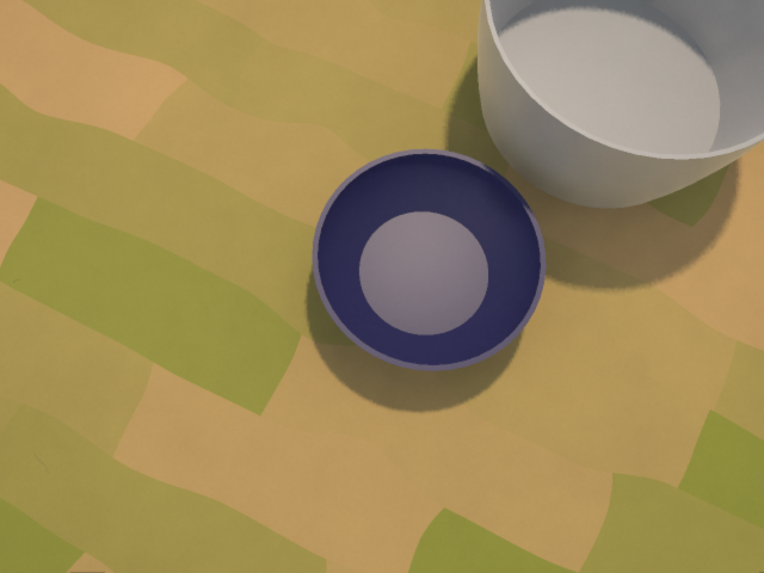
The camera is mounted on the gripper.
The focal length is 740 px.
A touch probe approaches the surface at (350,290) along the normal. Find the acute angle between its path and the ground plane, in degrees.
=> 46°
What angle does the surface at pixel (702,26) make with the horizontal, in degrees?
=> 77°
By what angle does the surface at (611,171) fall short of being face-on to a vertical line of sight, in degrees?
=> 84°
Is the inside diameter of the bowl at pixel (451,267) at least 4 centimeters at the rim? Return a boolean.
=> true
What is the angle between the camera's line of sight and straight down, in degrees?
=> 17°
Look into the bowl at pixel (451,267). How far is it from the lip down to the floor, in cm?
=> 2 centimeters
